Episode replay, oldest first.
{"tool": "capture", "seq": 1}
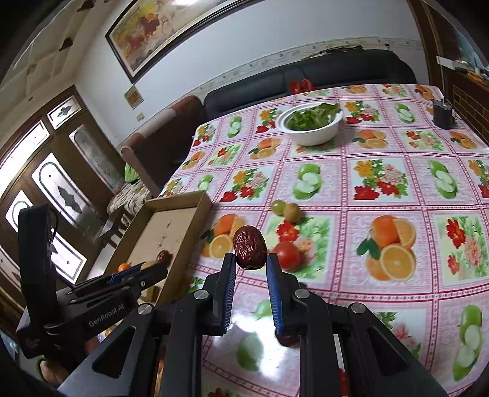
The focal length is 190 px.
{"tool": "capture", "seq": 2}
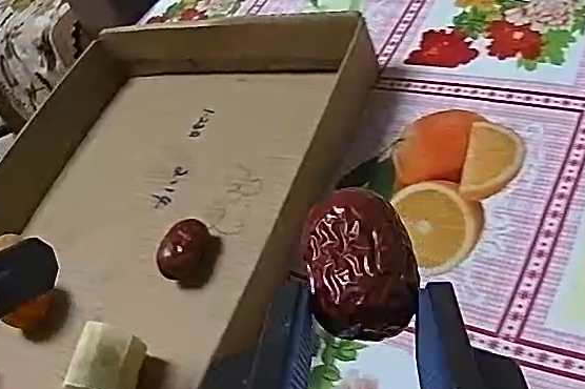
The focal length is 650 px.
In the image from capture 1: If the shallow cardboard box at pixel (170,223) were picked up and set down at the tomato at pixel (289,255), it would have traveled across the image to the right.
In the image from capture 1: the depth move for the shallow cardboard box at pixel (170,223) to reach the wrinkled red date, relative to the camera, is closer
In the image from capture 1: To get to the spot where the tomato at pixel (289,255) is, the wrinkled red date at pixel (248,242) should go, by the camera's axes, 4.5 cm right, 3.0 cm down and 7.9 cm forward.
